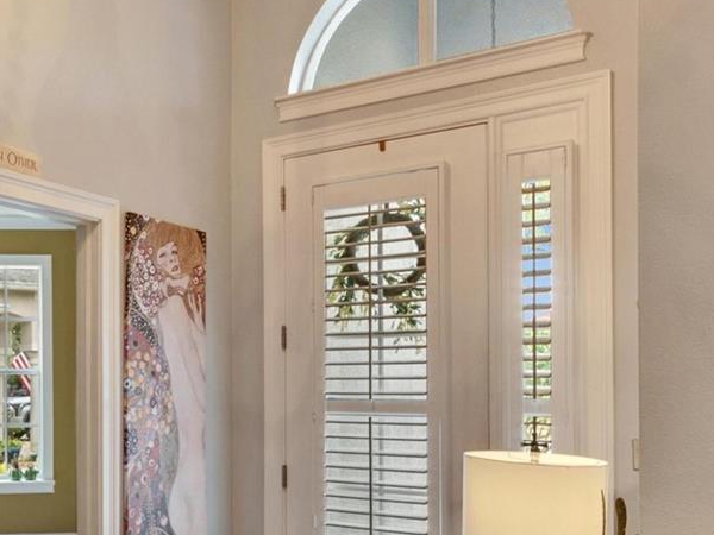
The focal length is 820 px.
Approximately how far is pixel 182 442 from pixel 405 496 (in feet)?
3.18

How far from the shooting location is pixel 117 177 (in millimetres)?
3264

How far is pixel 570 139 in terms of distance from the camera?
341cm

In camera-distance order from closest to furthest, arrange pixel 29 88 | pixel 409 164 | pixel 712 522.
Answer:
1. pixel 712 522
2. pixel 29 88
3. pixel 409 164

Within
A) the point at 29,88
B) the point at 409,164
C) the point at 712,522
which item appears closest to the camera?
the point at 712,522

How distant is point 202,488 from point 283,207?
135 cm

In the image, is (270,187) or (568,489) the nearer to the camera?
(568,489)

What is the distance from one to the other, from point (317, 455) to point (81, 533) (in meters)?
1.12

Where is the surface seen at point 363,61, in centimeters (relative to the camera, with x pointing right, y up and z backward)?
(-2, 92, -398)

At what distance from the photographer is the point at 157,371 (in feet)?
11.0

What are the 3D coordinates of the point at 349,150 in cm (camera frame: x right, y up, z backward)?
(-7, 50, -380)

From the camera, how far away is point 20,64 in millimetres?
2834

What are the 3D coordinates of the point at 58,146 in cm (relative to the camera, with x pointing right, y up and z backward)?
(-112, 45, -297)

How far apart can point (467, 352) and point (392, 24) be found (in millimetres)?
1532

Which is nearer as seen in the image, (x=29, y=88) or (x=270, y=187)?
(x=29, y=88)

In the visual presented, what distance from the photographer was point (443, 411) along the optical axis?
137 inches

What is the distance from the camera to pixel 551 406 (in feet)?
10.9

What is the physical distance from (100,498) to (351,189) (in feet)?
5.66

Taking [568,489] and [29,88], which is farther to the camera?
[29,88]

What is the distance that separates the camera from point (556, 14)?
3.62m

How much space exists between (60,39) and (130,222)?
0.74m

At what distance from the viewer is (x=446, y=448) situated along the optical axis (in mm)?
3452

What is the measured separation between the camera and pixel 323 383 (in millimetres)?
3701
